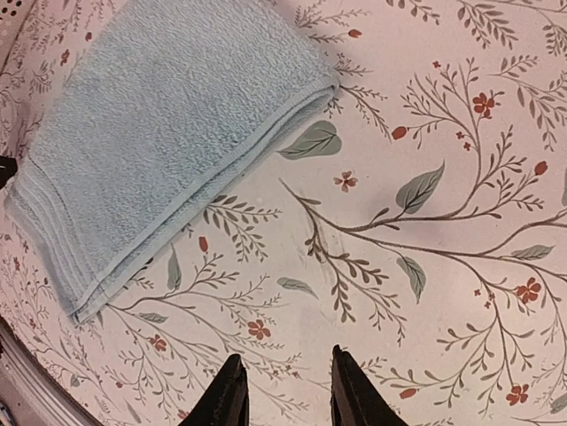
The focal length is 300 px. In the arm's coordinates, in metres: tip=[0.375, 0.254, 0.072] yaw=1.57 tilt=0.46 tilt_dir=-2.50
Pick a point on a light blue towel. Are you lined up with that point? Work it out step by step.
Light blue towel: pixel (183, 92)
Spot straight below the gripper: (324, 295)
Offset right in the image ≈ -0.077 m
Offset up in the image ≈ 0.117 m
Image right, in the arm's axes = (cos(yaw), sin(yaw)) = (cos(1.57), sin(1.57)) = (0.001, 1.000)
Image up, in the arm's axes = (-sin(yaw), cos(yaw)) = (-1.000, 0.001)
Move = offset right × image right + offset up × image up = -0.077 × (0.001, 1.000) + 0.117 × (-1.000, 0.001) = (-0.117, -0.077) m
New position = tip + move = (0.375, 0.254) + (-0.117, -0.077) = (0.258, 0.177) m
Distance to move = √((-0.117)² + (-0.077)²) = 0.140 m
Lined up (within 0.02 m)? 0.140 ≥ 0.02, so no
